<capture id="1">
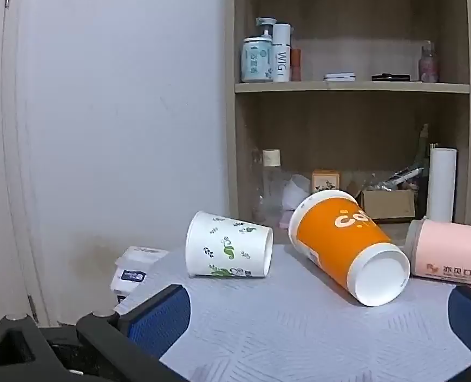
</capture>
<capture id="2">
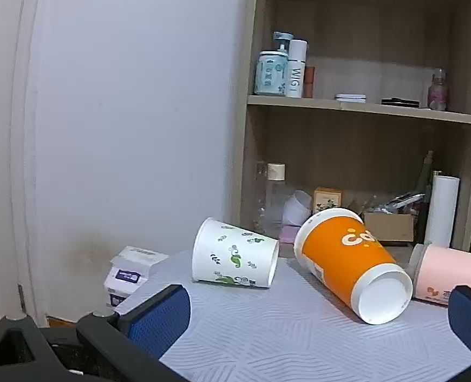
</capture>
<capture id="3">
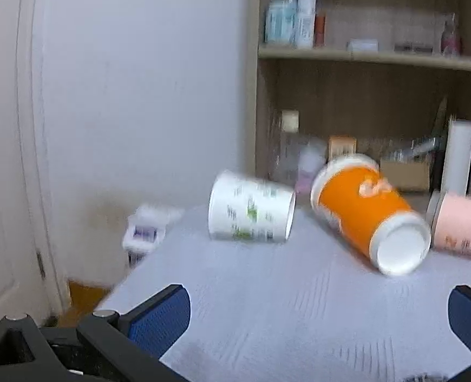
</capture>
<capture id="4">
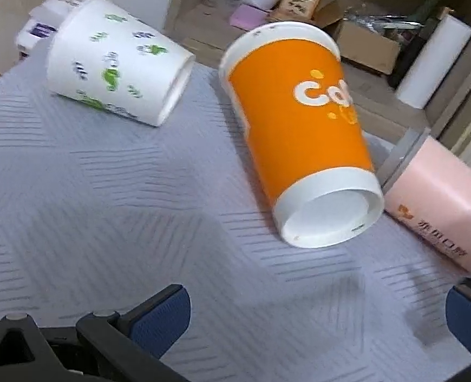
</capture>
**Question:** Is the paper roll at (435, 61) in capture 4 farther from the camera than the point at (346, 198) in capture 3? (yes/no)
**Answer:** yes

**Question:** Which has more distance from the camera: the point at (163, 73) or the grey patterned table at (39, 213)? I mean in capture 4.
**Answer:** the point at (163, 73)

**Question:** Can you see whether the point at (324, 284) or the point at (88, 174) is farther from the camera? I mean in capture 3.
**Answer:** the point at (88, 174)

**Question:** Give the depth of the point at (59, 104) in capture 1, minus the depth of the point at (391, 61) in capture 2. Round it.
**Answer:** 31 centimetres

